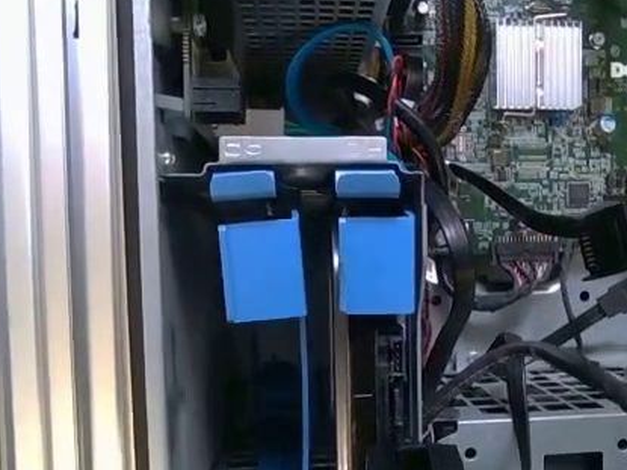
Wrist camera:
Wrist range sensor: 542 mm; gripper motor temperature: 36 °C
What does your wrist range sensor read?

542 mm

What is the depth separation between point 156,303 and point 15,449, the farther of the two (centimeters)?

~16.1 cm.

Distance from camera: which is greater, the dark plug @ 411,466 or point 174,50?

Point 174,50.

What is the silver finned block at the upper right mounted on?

It is mounted on a green circuit board.

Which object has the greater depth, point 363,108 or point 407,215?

Point 363,108.

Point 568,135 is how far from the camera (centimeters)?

~29.6 cm.

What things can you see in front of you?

I can see the inside of a computer case with blue plastic tabs, a drive bay, black and coloured cables, a green circuit board and a heatsink.

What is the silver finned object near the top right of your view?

A metal heatsink

